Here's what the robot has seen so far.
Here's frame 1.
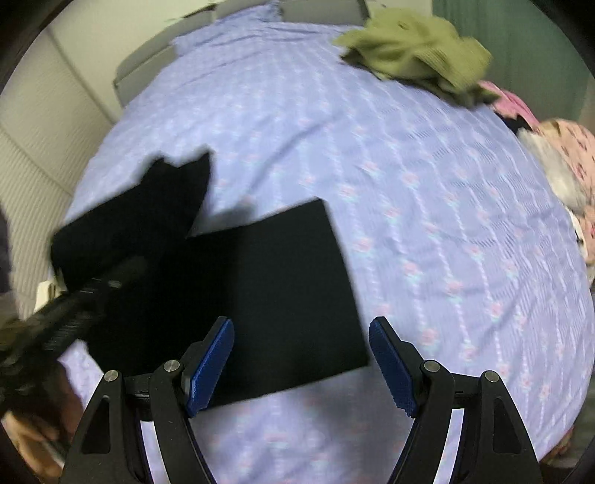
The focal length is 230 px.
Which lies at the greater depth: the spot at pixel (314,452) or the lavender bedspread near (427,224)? the lavender bedspread near (427,224)
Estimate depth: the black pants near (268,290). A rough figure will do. 279 mm
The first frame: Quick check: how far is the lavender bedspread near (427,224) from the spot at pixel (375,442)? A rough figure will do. 286 mm
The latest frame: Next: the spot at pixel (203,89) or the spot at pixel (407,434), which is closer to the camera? the spot at pixel (407,434)
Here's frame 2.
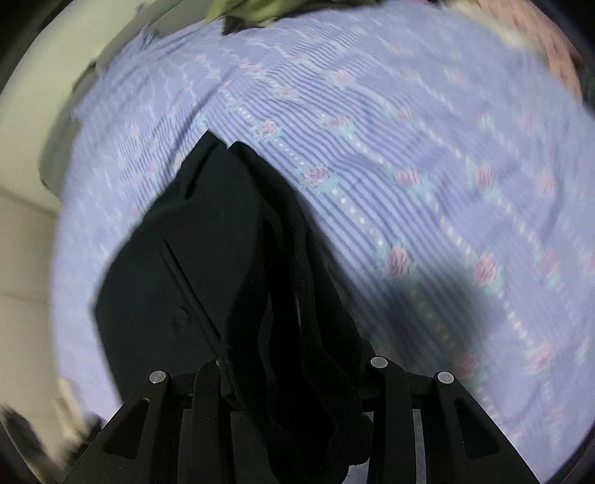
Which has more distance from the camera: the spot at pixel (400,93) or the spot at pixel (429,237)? the spot at pixel (400,93)
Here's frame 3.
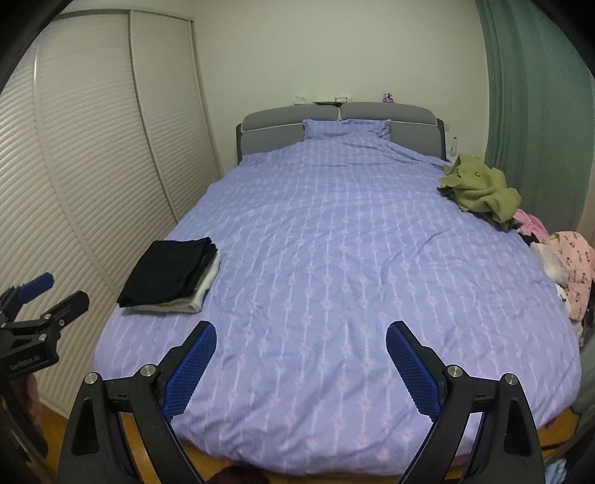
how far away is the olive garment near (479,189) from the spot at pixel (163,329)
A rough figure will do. 1376 mm
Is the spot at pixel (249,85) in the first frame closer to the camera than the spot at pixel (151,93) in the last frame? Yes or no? yes
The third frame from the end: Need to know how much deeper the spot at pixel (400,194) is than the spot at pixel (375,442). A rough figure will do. 113 mm
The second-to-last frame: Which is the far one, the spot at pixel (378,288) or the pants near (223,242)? the pants near (223,242)
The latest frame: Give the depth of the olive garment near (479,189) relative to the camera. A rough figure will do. 804 mm
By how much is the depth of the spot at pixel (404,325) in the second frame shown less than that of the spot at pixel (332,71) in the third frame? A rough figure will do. 1456 mm
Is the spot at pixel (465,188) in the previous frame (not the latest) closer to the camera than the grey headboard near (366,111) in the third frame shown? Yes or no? yes
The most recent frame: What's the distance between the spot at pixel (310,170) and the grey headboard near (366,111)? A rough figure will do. 885 mm
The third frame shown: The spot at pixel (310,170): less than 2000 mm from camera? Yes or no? yes
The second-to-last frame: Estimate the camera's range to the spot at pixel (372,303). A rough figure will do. 138 mm
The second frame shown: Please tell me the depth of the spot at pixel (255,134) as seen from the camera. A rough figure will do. 207 mm
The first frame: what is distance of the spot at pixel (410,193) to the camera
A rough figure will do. 298 mm
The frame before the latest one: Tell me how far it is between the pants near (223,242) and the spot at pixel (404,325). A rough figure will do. 144 mm
